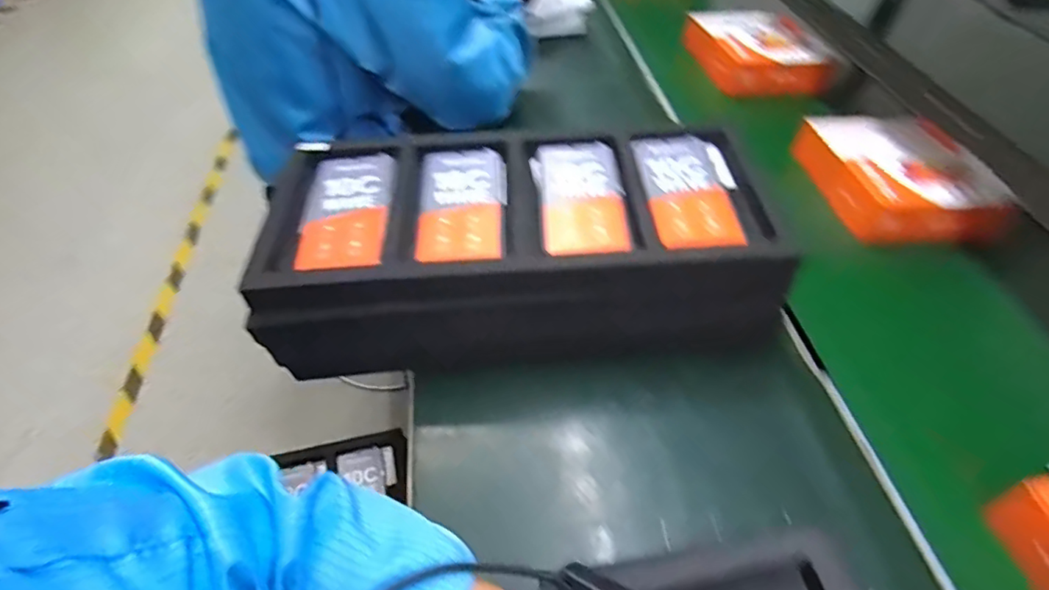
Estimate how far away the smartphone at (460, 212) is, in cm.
56.9
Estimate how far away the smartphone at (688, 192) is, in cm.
57.2
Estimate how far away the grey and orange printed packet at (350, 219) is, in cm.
57.2
